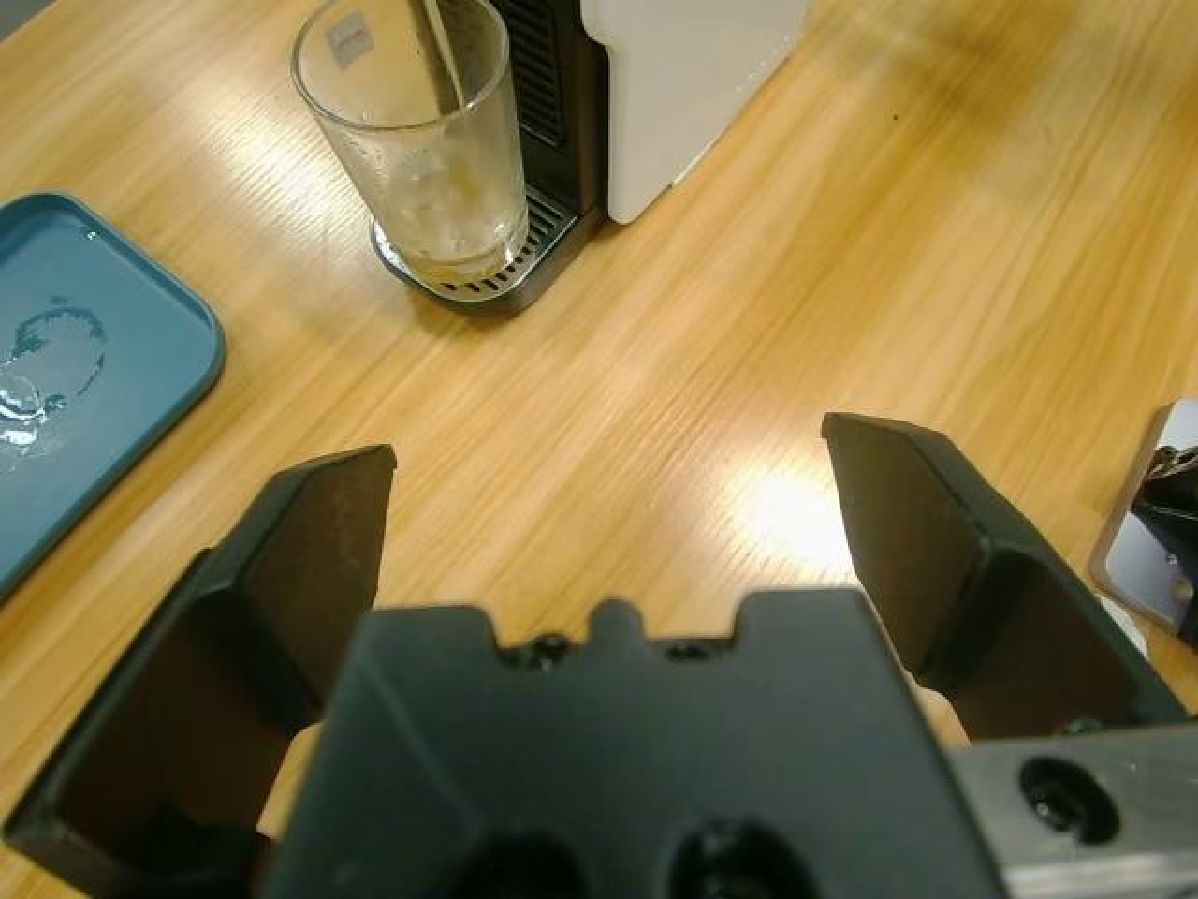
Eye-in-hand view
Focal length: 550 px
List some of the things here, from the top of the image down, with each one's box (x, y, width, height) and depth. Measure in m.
clear drinking glass: [292, 0, 236, 283], 0.238 m
black and white coffee machine: [373, 0, 434, 315], 0.218 m
blue tray: [0, 193, 225, 404], 0.266 m
silver metal device: [1089, 399, 109, 234], 0.241 m
silver metal device: [951, 725, 247, 174], 0.045 m

